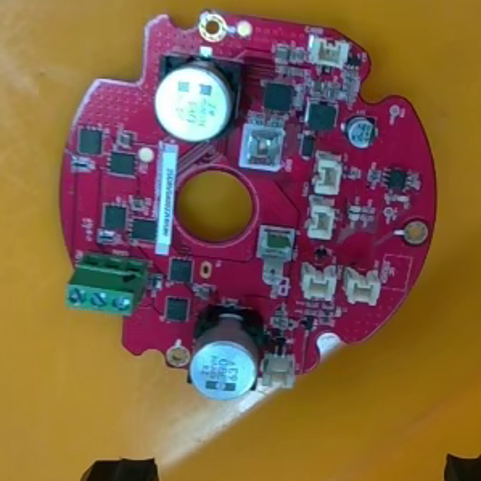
### How wide does the hand have to open to take the capacitor at <224, 361> (centimeters)?
1.7 cm

### What's the distance from my viewpoint to the capacitor at <224, 361> (centimeters)?
14.7 cm

### Any idea how wide the circuit board at <341, 211> is (centimeters)?
9.2 cm

### What's the as-the-crow-flies distance from the capacitor at <224, 361> to the circuit board at <341, 211> (centimeters)?
4.5 cm

